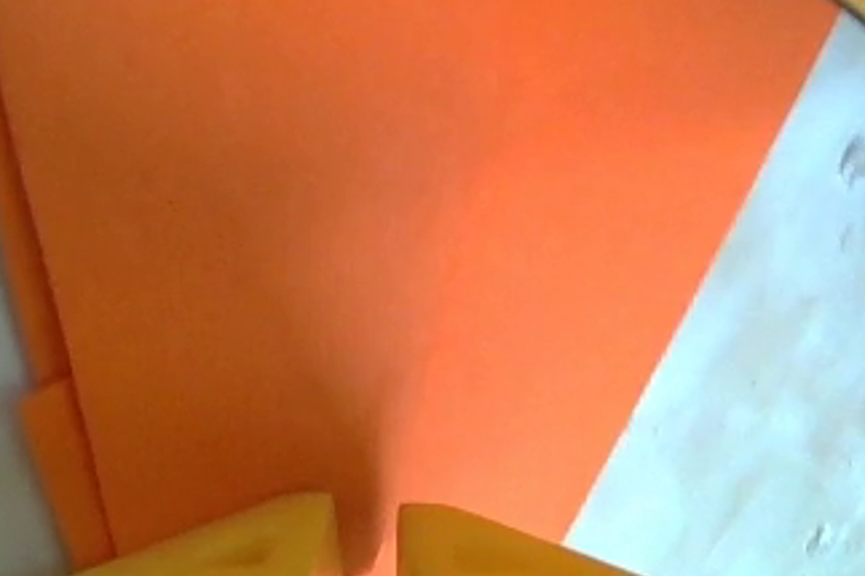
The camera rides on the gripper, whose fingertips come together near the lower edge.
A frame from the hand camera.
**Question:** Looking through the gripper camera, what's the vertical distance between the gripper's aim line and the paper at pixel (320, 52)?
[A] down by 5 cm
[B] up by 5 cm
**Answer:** B

